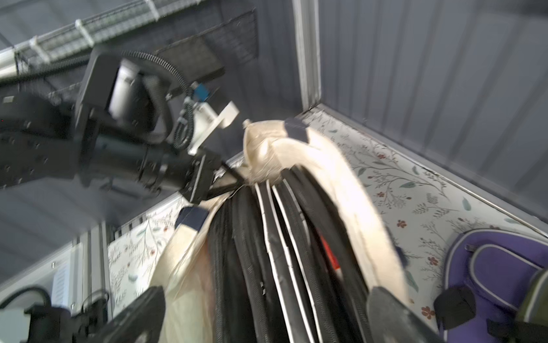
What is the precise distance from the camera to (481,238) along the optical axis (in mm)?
379

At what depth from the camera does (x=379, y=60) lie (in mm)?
521

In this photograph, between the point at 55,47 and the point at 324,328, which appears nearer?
the point at 324,328

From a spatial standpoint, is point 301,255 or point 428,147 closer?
point 301,255

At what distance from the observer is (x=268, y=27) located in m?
0.584

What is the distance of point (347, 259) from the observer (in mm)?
250

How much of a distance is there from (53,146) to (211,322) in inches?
9.10

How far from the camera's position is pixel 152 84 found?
0.686 ft

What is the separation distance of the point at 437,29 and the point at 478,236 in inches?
13.62

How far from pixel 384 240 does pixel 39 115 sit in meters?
0.313

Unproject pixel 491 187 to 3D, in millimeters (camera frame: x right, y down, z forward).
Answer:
(440, 31, 453)

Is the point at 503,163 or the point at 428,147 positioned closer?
the point at 503,163

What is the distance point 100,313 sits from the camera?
42.4 cm

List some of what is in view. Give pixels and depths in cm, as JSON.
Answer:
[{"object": "black cases", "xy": [270, 270], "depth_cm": 26.7}]

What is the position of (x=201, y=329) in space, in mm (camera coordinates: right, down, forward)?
(-84, 171, 250)

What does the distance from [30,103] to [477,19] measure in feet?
1.901

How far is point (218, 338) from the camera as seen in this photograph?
23.4cm

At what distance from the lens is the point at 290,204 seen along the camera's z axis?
0.314m
